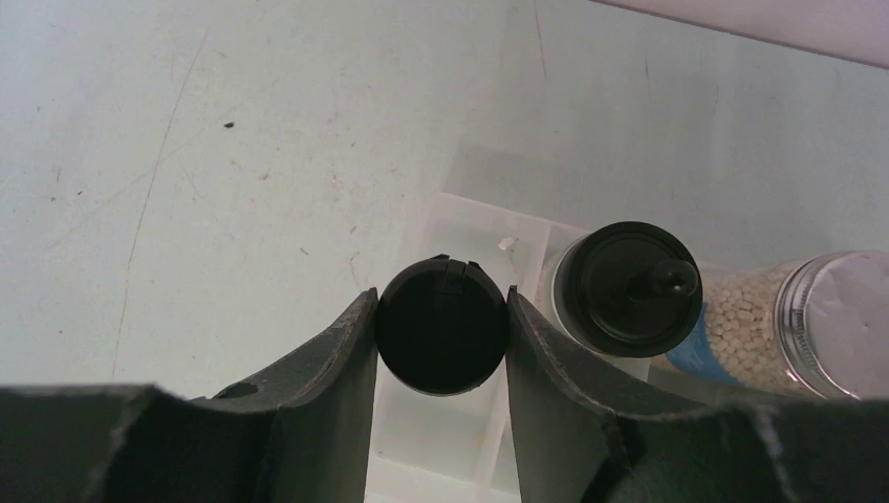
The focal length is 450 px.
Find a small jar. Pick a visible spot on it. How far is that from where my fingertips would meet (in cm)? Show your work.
Where the fingertips would meet: at (443, 302), depth ≈ 14.9 cm
Small jar: at (788, 337), depth ≈ 16.6 cm
Forward = object depth - fingertip depth = 16.6 - 14.9 = 1.7 cm
Right of the fingertips ≈ 12.8 cm
Down from the fingertips ≈ 1.5 cm
Distance = sqrt(forward^2 + right^2 + down^2) = sqrt(1.7^2 + 12.8^2 + 1.5^2) = 13.0 cm
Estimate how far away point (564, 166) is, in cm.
32.8
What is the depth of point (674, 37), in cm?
34.5
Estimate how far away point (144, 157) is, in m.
0.325
